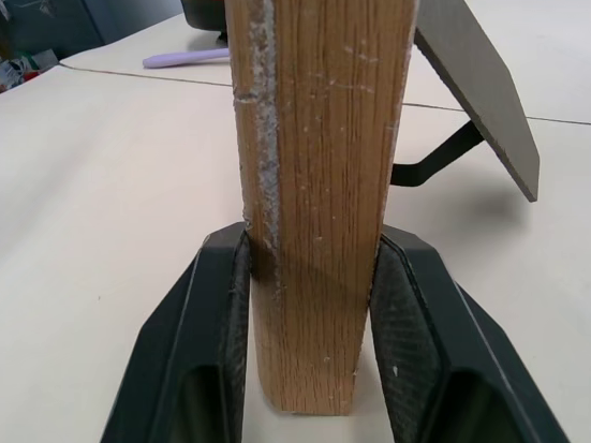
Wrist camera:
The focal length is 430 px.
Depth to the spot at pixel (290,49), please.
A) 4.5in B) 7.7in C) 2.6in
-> C)
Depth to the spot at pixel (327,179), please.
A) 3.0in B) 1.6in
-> A)
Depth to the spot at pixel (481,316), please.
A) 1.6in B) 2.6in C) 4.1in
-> B)
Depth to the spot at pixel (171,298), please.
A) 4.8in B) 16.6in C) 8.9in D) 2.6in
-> D)
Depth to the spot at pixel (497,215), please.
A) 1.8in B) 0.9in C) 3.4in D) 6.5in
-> D)
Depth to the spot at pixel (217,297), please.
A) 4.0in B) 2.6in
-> B)
